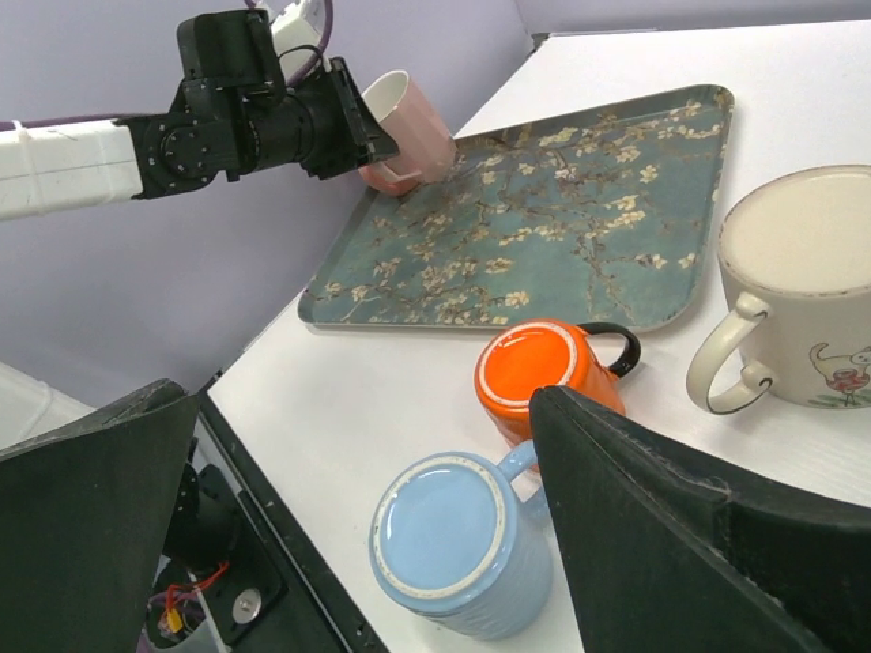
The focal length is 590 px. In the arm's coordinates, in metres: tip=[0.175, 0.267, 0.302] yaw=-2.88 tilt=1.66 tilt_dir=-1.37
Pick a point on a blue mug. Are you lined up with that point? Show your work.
Blue mug: pixel (460, 551)
Spot straight below the gripper: below the picture
Error right in the picture: about -0.069 m
Error up in the picture: about 0.061 m
Picture right, in the arm's axes = (cos(yaw), sin(yaw)) = (cos(-2.88), sin(-2.88)) = (-0.966, -0.259)
Picture up, in the arm's axes = (-sin(yaw), cos(yaw)) = (0.259, -0.966)
Move = error right * picture right + error up * picture up = -0.069 * (-0.966, -0.259) + 0.061 * (0.259, -0.966) = (0.082, -0.041) m
Goal = tip + move = (0.175, 0.267) + (0.082, -0.041) = (0.257, 0.226) m
Length of the move = sqrt(0.082^2 + (-0.041)^2) = 0.092 m
Lined up (within 0.02 m)? 0.092 >= 0.02, so no
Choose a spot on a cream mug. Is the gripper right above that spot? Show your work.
Cream mug: pixel (833, 237)
Spot straight below the gripper: below the picture
Error right in the picture: about 0.178 m
Error up in the picture: about 0.162 m
Picture right, in the arm's axes = (cos(yaw), sin(yaw)) = (cos(-2.88), sin(-2.88)) = (-0.966, -0.259)
Picture up, in the arm's axes = (-sin(yaw), cos(yaw)) = (0.259, -0.966)
Move = error right * picture right + error up * picture up = 0.178 * (-0.966, -0.259) + 0.162 * (0.259, -0.966) = (-0.130, -0.203) m
Goal = tip + move = (0.175, 0.267) + (-0.130, -0.203) = (0.045, 0.064) m
Length of the move = sqrt((-0.130)^2 + (-0.203)^2) = 0.241 m
Lined up (within 0.02 m)? 0.241 >= 0.02, so no
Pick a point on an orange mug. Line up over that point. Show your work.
Orange mug: pixel (540, 354)
Spot straight below the gripper: below the picture
Error right in the picture: about 0.008 m
Error up in the picture: about 0.180 m
Picture right, in the arm's axes = (cos(yaw), sin(yaw)) = (cos(-2.88), sin(-2.88)) = (-0.966, -0.259)
Picture up, in the arm's axes = (-sin(yaw), cos(yaw)) = (0.259, -0.966)
Move = error right * picture right + error up * picture up = 0.008 * (-0.966, -0.259) + 0.180 * (0.259, -0.966) = (0.039, -0.176) m
Goal = tip + move = (0.175, 0.267) + (0.039, -0.176) = (0.214, 0.091) m
Length of the move = sqrt(0.039^2 + (-0.176)^2) = 0.180 m
Lined up already (within 0.02 m)? 0.180 >= 0.02, so no
